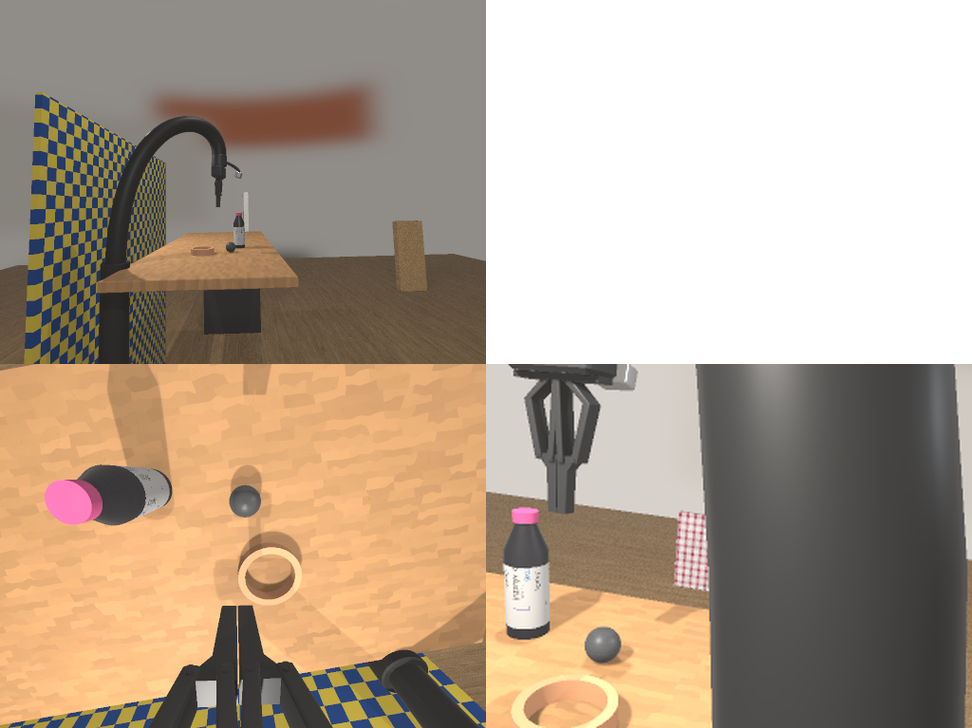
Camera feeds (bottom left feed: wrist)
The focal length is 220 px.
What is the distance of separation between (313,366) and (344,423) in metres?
0.078

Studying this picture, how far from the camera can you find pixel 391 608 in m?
0.382

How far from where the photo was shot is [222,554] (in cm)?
33.6

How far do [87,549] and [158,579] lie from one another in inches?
4.35

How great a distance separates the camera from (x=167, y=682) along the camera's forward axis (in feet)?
1.346

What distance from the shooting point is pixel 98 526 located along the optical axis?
31.3cm

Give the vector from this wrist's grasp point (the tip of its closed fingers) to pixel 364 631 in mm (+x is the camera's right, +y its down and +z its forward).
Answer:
(227, 111, 250)

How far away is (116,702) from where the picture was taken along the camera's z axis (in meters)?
0.420

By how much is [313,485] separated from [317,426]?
7.4 centimetres

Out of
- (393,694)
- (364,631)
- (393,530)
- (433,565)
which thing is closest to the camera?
(393,530)

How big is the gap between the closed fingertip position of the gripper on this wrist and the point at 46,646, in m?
0.425

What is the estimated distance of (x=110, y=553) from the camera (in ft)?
1.071

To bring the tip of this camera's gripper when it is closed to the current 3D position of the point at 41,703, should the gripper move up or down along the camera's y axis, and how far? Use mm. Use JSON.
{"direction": "down", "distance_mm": 255}

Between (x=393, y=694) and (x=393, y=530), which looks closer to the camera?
(x=393, y=530)

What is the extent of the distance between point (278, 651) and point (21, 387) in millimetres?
528

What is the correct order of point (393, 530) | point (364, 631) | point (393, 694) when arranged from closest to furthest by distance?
point (393, 530), point (364, 631), point (393, 694)

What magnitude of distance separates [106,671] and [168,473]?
375 millimetres

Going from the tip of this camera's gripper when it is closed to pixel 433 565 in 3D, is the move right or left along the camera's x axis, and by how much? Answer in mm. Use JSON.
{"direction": "right", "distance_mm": 320}

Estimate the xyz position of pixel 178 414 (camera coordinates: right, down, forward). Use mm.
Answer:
(-83, -168, 274)

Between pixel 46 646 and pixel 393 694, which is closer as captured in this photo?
pixel 46 646

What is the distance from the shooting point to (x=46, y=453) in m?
0.281

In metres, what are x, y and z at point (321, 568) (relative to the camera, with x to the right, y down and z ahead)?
(0.127, 0.036, 0.351)

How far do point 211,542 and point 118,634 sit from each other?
0.765ft

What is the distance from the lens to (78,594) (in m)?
0.345

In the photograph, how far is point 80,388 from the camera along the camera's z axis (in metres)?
0.261

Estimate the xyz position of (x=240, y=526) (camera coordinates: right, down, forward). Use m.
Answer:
(-0.004, -0.029, 0.323)
